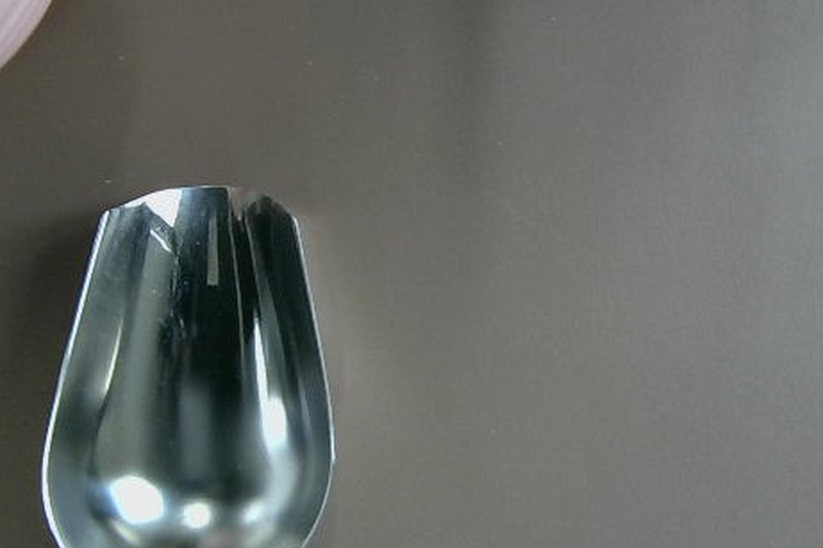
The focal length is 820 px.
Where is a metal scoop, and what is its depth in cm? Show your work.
Position in the image: (188, 450)
Edges: (53, 406), (331, 465)
Apparent size = √((331 - 53)² + (465 - 406)²) = 284 px
True size ≈ 9.6 cm
Depth = focal length × true size / apparent size = 820 × 9.6 / 284 = 27.7 cm
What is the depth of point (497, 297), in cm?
32.1
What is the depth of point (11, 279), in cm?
31.1
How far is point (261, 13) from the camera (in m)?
0.314
